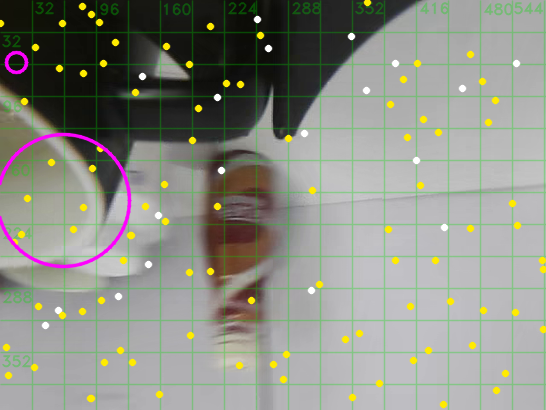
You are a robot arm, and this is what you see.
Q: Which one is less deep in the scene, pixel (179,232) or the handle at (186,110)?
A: The handle at (186,110)
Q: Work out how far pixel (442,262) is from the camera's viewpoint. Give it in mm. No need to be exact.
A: 343 millimeters
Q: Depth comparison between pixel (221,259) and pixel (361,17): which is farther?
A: Pixel (221,259)
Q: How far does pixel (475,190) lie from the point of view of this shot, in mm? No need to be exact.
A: 372 millimeters
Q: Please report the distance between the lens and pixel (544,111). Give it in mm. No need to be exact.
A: 289 millimeters
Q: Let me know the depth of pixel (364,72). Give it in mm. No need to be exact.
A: 262 millimeters
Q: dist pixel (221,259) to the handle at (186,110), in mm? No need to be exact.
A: 219 millimeters
